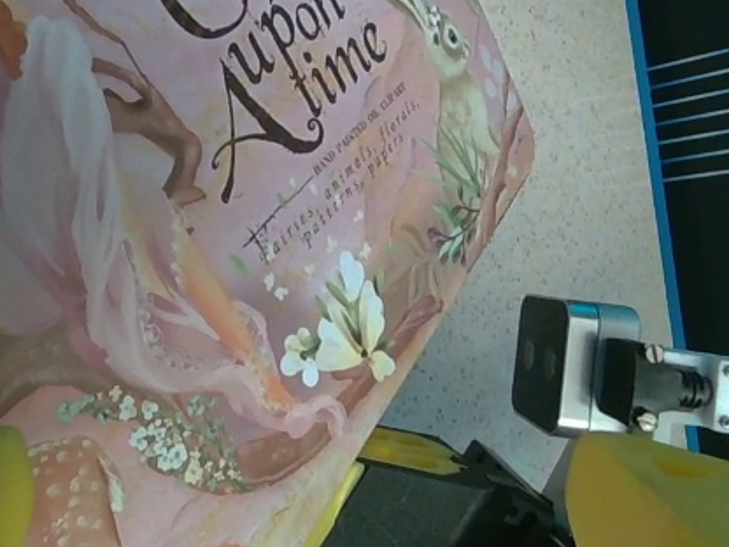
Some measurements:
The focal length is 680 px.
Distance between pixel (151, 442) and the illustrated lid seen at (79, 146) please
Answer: 54 millimetres
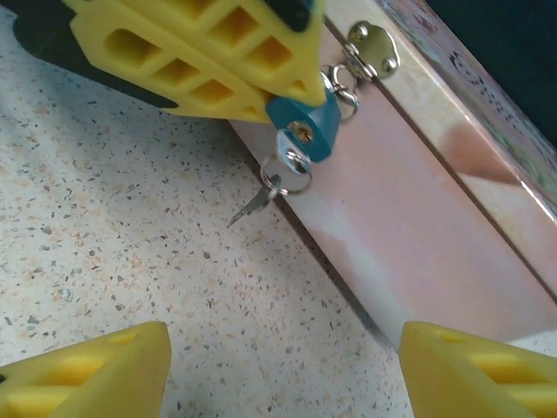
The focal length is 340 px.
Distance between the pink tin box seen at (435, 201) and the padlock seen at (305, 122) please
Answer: 65 millimetres
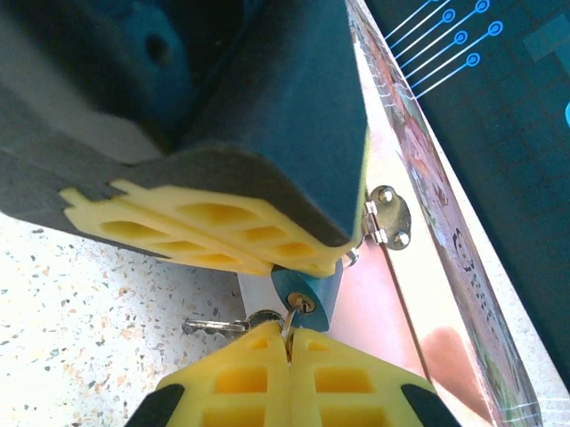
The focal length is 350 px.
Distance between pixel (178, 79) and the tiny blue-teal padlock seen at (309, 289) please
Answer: 68 millimetres
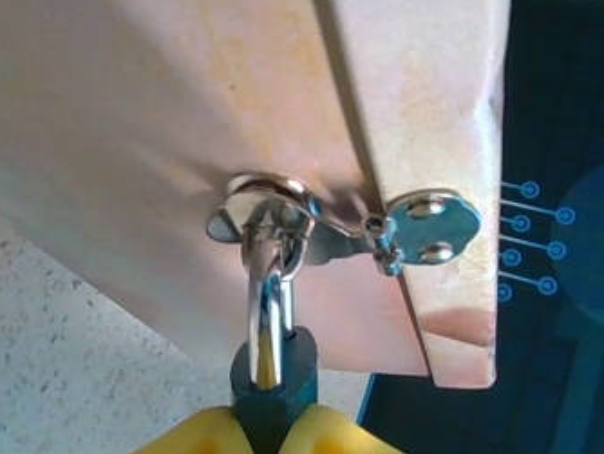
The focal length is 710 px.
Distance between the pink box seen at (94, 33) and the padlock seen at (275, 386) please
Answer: 49 millimetres
